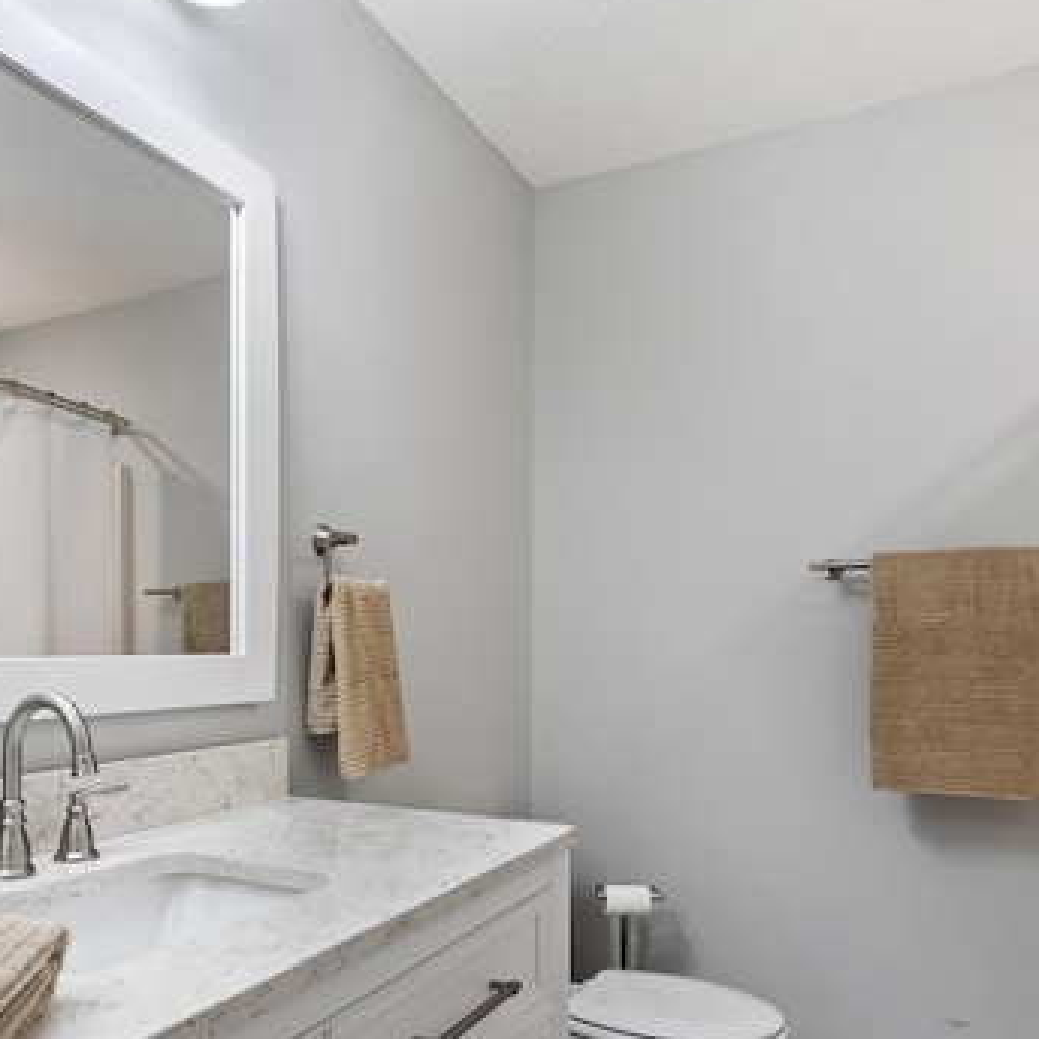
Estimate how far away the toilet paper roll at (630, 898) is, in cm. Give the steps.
Opposite edges: (596, 899), (663, 899)
Real size ~ 16.0 cm
Size in the image = 663 - 596 = 67 px
Focal length ~ 930 px
Depth = focal length * real size / size in the image = 930 * 16.0 / 67 = 222.1 cm
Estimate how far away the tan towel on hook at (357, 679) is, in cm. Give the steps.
Opposite edges: (337, 576), (361, 780)
Real size ~ 36.3 cm
Size in the image = sqrt((361 - 337)**2 + (780 - 576)**2) = 205 px
Depth = focal length * real size / size in the image = 930 * 36.3 / 205 = 164.7 cm
